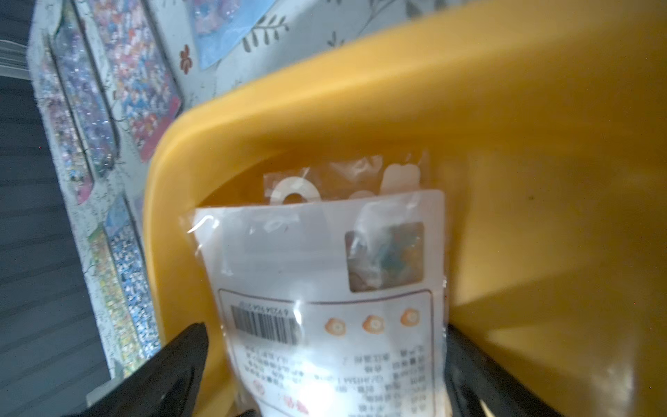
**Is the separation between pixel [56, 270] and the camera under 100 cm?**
yes

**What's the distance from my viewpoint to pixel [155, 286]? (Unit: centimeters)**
Roughly 8.9 cm from the viewpoint.

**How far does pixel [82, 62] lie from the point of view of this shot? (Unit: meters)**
Looks like 0.280 m.

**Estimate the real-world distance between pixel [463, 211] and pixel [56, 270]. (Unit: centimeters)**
Estimated: 73.2 cm.

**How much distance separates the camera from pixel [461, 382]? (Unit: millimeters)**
Maybe 84 mm.

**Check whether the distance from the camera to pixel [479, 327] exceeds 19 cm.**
no

